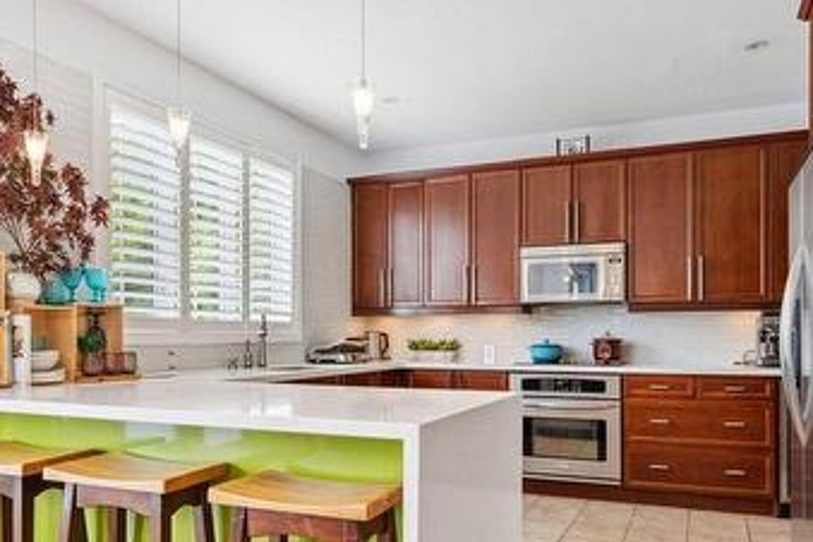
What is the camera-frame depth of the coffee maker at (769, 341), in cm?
421.1
